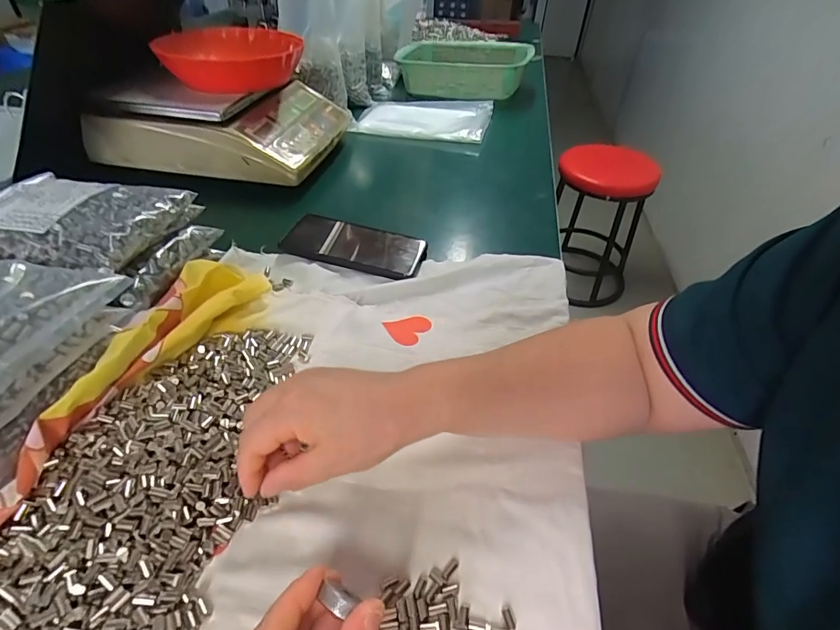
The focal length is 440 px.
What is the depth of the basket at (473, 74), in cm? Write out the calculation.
Edge pixels: (394, 58), (531, 60)
True size across the line of sight ≈ 31.9 cm
Size in pixels = √((531 - 394)² + (60 - 58)²) = 137 px
Distance = focal length · true size / size in pixels = 440 · 31.9 / 137 = 102.5 cm
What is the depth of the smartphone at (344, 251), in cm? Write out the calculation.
Edge pixels: (288, 231), (422, 262)
True size across the line of sight ≈ 16.2 cm
Size in pixels = √((422 - 288)² + (262 - 231)²) = 138 px
Distance = focal length · true size / size in pixels = 440 · 16.2 / 138 = 51.7 cm
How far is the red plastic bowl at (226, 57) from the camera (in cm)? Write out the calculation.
Edge pixels: (149, 47), (304, 47)
True size across the line of sight ≈ 23.5 cm
Size in pixels = 304 - 149 = 155 px
Distance = focal length · true size / size in pixels = 440 · 23.5 / 155 = 66.7 cm
